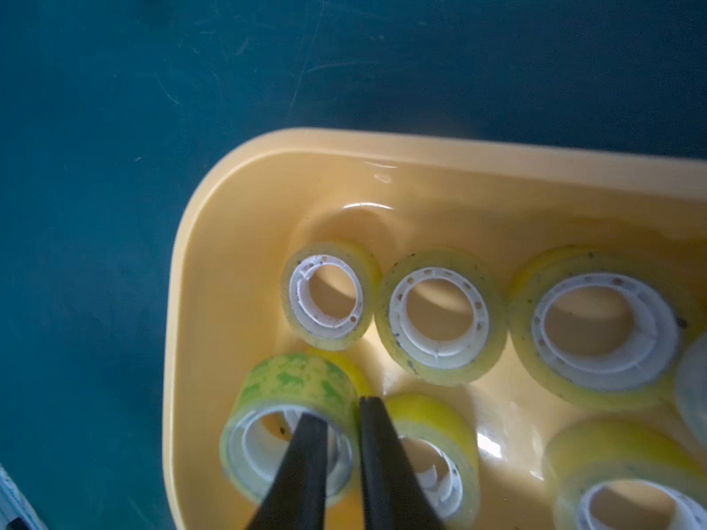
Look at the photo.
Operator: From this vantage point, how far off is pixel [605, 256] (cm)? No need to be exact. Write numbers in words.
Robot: ten centimetres
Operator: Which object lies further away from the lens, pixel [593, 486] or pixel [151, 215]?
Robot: pixel [151, 215]
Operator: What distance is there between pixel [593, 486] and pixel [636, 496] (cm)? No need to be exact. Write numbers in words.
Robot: three centimetres
